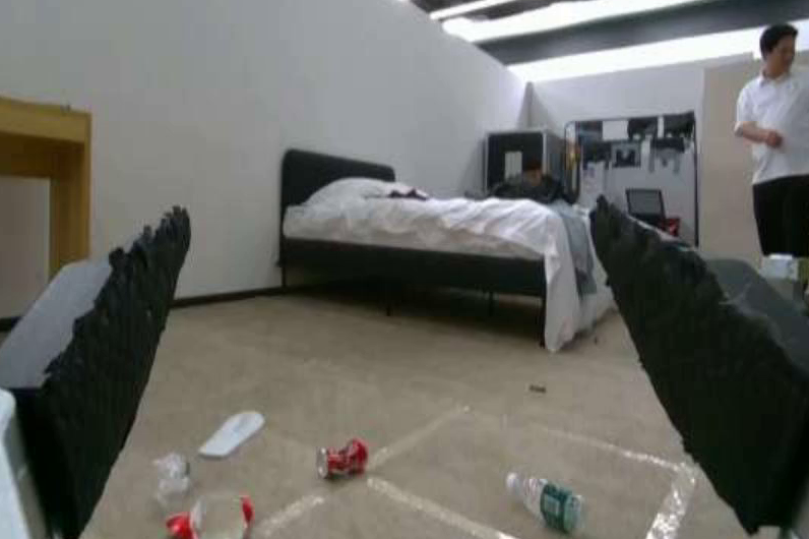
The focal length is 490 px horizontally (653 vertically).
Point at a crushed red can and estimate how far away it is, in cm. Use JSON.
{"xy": [333, 462], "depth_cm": 116.2}
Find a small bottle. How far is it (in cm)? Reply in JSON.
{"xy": [551, 502], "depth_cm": 99.5}
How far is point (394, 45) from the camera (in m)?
4.740
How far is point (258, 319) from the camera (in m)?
2.777
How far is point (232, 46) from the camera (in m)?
3.289
